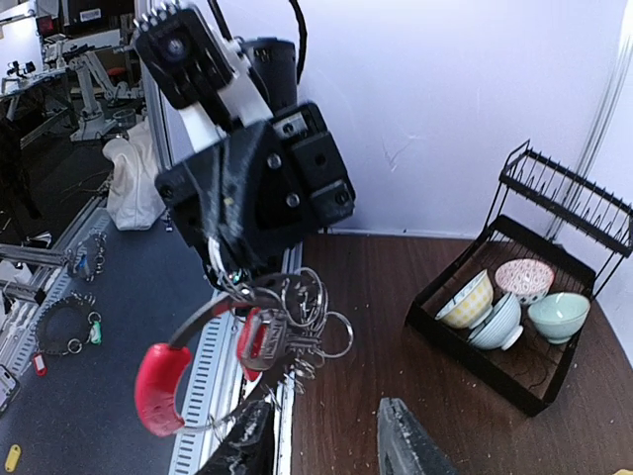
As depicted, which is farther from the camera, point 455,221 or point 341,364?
point 455,221

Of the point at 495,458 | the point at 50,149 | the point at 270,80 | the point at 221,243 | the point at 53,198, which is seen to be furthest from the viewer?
the point at 50,149

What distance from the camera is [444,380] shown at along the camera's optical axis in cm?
47.4

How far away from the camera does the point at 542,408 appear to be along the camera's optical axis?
374 millimetres

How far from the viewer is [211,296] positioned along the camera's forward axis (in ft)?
1.897

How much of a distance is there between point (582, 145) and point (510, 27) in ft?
1.214

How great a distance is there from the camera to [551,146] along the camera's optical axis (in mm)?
659

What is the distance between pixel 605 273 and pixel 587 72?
0.466 metres

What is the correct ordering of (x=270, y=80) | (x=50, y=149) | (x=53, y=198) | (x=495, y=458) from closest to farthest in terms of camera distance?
1. (x=270, y=80)
2. (x=495, y=458)
3. (x=53, y=198)
4. (x=50, y=149)

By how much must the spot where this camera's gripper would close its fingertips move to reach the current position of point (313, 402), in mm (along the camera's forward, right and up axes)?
(352, -13, -187)

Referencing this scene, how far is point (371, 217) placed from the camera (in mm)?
800

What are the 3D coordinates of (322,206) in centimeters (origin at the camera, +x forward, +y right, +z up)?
(17.8, 0.1, 1.5)

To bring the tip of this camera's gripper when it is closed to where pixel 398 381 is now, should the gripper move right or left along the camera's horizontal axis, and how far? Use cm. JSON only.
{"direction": "right", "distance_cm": 11.7}

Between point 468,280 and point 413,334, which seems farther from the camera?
point 468,280

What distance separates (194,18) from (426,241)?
0.689 metres

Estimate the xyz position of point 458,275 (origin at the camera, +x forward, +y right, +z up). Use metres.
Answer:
(0.644, 0.281, -0.084)

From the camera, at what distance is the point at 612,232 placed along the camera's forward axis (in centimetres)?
56.6

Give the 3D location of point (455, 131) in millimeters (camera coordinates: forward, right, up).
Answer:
(655, 287, 220)

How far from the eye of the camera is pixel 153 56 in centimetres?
12.9

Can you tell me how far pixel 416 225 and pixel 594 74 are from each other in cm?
59.1

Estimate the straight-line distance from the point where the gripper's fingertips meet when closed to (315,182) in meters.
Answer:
0.120

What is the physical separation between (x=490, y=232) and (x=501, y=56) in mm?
396

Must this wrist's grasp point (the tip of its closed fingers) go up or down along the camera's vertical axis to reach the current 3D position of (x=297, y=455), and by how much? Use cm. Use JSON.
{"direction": "down", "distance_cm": 23.9}

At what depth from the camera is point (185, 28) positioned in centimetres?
12.6

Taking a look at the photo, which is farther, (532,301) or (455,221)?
(455,221)

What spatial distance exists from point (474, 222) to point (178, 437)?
79.0cm

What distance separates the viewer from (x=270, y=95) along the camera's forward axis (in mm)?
226
